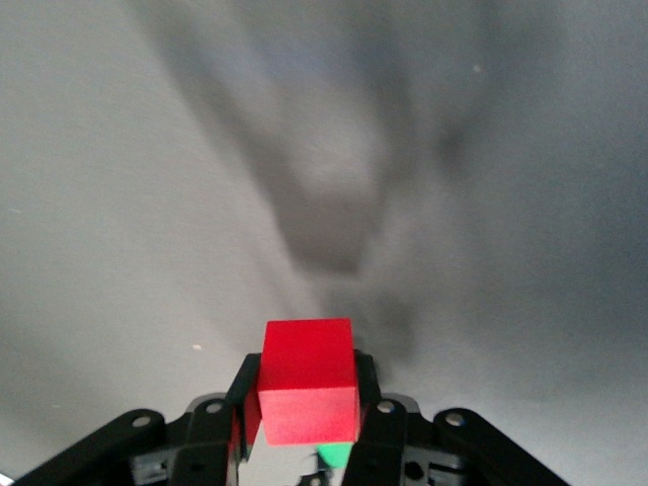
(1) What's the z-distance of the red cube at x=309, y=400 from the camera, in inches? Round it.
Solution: It's about 5 in away.
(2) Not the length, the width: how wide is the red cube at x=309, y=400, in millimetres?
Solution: Close to 33 mm.
